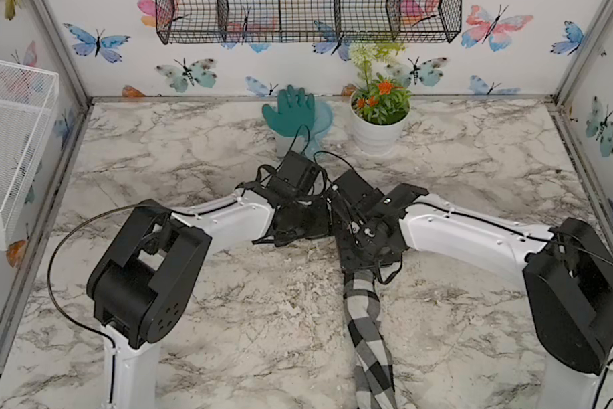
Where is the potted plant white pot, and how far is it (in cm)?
(379, 111), 102.5 cm
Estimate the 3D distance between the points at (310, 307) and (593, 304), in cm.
50.5
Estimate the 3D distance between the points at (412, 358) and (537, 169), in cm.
52.0
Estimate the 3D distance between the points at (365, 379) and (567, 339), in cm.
38.2
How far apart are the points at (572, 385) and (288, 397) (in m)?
0.430
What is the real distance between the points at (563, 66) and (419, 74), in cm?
33.2
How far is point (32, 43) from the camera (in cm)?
106.8
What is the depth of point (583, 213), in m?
1.031
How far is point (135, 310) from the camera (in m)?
0.515
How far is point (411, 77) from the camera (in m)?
1.237
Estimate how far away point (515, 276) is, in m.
0.525
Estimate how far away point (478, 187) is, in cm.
107.3
